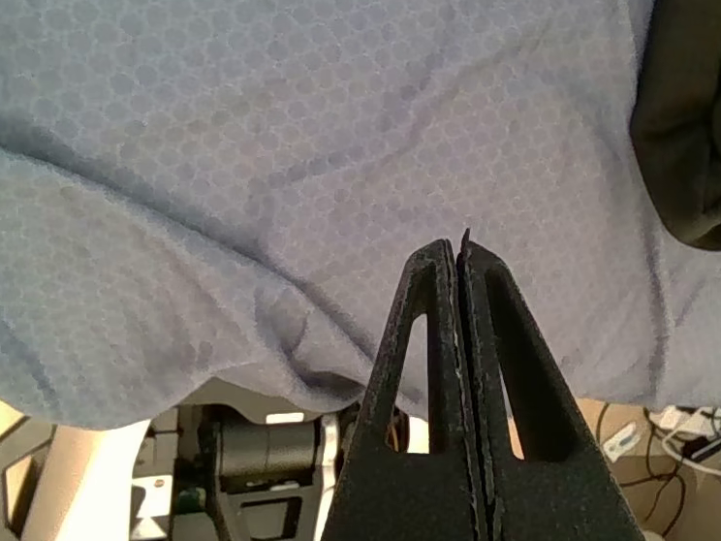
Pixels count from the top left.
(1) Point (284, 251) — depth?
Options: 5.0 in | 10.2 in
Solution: 10.2 in
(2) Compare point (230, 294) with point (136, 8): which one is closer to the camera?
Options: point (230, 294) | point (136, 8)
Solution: point (136, 8)
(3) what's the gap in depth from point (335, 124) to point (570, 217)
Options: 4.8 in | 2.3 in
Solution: 2.3 in
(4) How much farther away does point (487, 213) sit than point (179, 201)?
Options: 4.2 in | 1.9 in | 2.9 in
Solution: 1.9 in
